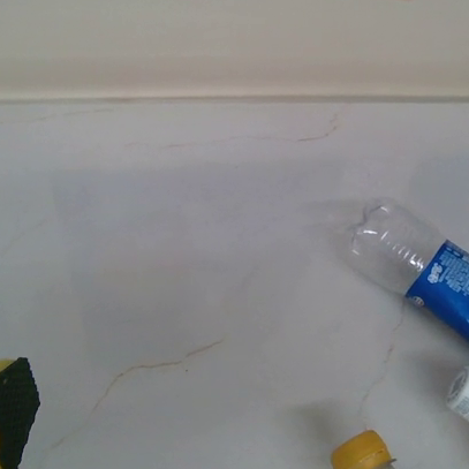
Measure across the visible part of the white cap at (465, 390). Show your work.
True span ~ 3.1 cm
Edges: (463, 419), (468, 366)
Span in pixels = sqrt((468 - 463)**2 + (419 - 366)**2) = 53 px
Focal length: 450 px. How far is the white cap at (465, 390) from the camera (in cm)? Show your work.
Distance from the camera = focal length * true span / span in pixels = 450 * 3.1 / 53 = 26.3 cm
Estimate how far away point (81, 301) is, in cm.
31.5
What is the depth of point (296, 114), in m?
0.505
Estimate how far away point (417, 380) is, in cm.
31.0
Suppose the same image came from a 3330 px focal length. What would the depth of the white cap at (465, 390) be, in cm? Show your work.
Distance from the camera = focal length * true span / span in pixels = 3330 * 3.1 / 53 = 194.8 cm
